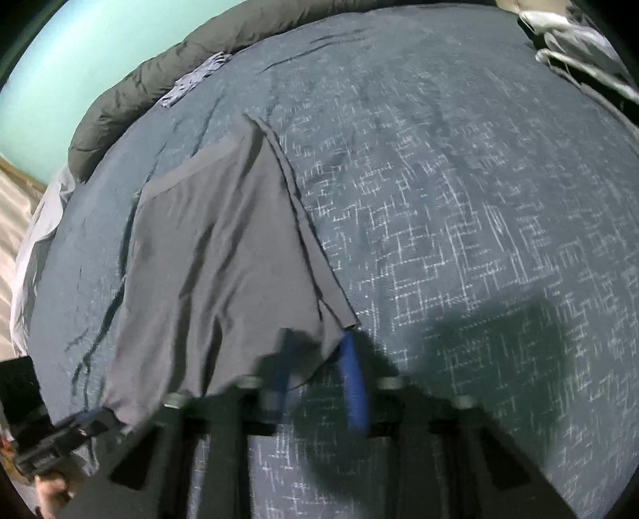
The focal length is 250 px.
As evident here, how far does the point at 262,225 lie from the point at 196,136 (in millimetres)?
238

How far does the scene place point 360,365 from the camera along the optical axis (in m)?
0.088

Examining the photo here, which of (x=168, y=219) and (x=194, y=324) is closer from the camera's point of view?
(x=194, y=324)

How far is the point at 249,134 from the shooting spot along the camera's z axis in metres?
0.217

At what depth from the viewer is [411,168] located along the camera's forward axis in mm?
146

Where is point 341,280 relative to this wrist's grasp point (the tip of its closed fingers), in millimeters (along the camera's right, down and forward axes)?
(11, -34, 7)

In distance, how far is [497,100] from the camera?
5.51 inches

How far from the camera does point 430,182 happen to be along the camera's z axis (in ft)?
0.449

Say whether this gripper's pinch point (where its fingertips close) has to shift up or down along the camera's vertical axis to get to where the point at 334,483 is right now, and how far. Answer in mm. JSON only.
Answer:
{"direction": "down", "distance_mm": 65}

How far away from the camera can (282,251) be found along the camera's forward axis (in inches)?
6.10

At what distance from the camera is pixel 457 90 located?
0.160m

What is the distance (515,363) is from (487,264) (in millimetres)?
52

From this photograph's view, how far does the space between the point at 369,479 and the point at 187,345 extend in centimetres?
14.3

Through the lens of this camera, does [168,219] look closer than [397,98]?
No

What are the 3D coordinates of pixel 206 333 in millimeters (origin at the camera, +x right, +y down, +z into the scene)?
(-76, 39, 149)

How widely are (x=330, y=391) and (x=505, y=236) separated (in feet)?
0.409

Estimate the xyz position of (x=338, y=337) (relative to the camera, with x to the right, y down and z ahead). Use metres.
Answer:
(0.009, 0.031, 0.121)

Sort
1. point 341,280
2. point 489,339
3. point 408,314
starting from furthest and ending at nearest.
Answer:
point 341,280 > point 408,314 > point 489,339

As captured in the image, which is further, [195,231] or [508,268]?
[195,231]

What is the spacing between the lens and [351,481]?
0.086 metres

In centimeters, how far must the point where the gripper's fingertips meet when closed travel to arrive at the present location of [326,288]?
3.0

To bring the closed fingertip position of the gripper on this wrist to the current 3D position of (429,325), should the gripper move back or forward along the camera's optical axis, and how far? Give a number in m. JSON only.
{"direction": "back", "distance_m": 0.023}

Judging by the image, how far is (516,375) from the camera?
0.078 metres

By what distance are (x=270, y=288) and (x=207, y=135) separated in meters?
0.256

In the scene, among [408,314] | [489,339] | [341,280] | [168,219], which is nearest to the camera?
[489,339]

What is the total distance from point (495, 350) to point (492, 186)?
0.099 m

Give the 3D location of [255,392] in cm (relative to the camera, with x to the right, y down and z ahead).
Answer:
(-2.2, 4.0, 7.5)
